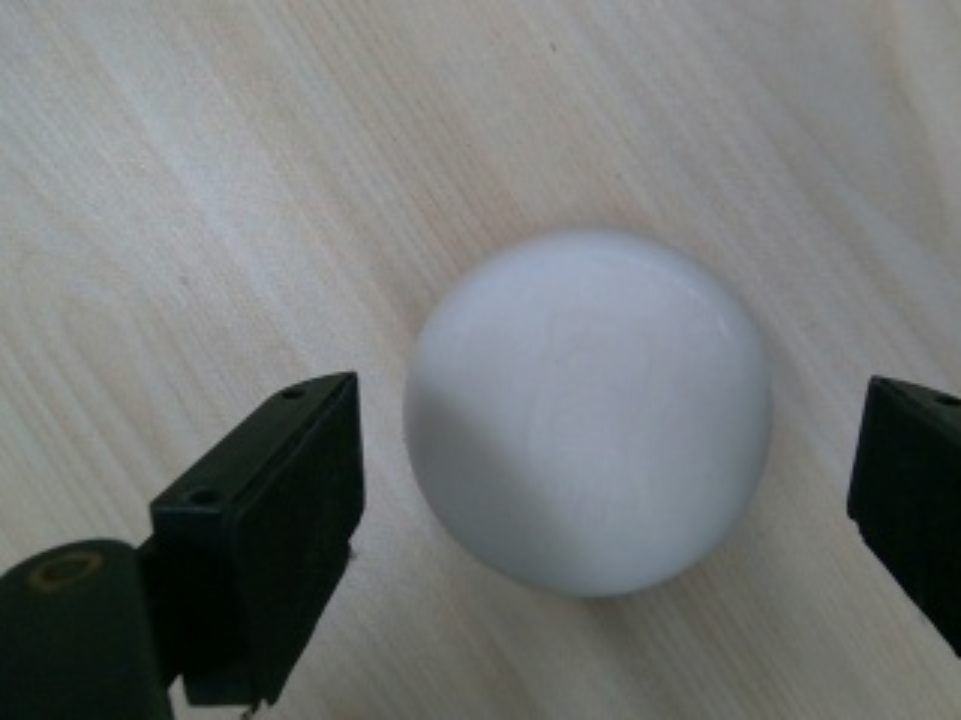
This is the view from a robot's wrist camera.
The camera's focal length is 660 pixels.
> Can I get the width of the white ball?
about 6.1 centimeters
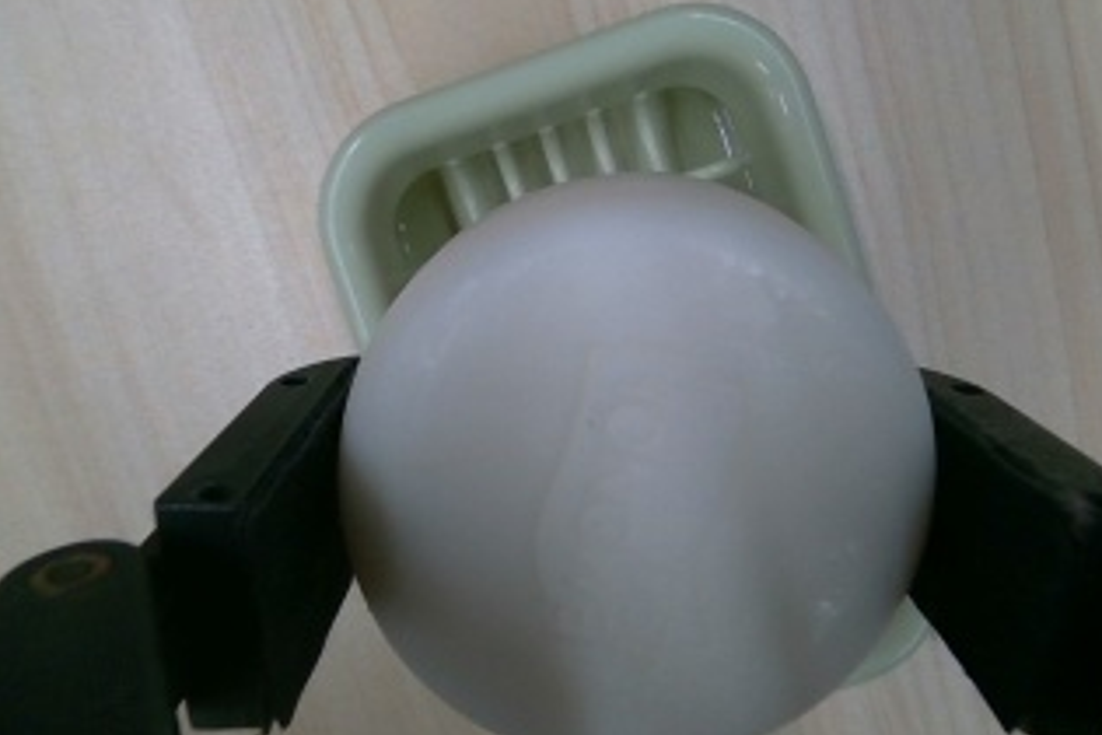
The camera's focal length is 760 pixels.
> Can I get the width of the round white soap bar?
about 5.9 centimeters
